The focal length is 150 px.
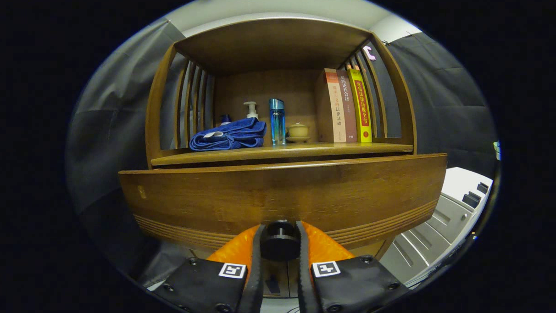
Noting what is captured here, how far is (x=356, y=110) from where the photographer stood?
0.395 m

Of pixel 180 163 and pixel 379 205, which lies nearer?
pixel 379 205

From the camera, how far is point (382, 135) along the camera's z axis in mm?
331

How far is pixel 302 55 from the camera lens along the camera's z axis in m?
0.436

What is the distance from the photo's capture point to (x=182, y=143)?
38.7 cm

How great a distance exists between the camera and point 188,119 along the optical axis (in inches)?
15.32

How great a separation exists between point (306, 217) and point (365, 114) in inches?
15.41

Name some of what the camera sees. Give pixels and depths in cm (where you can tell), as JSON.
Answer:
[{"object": "folded blue towel", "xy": [230, 134], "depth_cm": 34.4}, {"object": "knob", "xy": [280, 241]}]

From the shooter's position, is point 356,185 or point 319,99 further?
point 319,99

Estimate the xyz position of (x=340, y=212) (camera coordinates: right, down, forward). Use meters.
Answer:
(0.074, 0.075, 0.155)

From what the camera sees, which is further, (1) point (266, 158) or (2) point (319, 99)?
(2) point (319, 99)

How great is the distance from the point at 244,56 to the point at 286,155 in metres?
0.483

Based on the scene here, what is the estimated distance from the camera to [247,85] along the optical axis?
0.567 m

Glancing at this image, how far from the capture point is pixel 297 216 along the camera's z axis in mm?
155

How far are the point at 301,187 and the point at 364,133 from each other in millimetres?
350

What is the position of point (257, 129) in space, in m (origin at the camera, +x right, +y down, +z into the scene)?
(-0.053, -0.081, 0.380)

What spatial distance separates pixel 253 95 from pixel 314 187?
0.553 metres

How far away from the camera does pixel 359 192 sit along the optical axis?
153 millimetres
